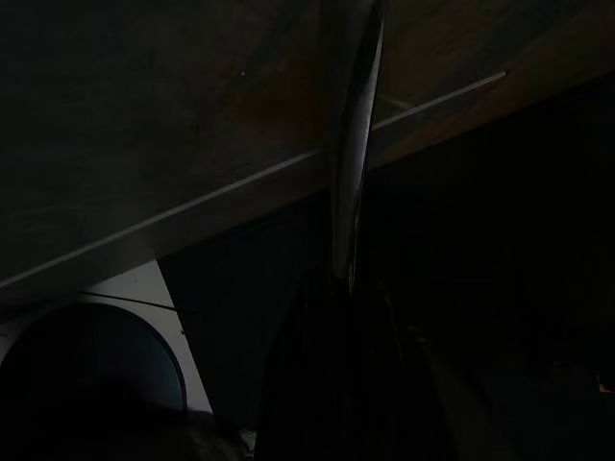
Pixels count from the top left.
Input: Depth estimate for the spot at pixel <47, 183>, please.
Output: About 17.1 cm.
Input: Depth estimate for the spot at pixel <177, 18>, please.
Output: About 10.4 cm.
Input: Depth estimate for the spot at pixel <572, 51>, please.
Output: About 35.0 cm.
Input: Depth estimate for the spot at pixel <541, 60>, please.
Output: About 33.3 cm.
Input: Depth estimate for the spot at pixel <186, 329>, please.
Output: About 65.5 cm.
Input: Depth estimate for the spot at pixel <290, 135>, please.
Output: About 25.4 cm.
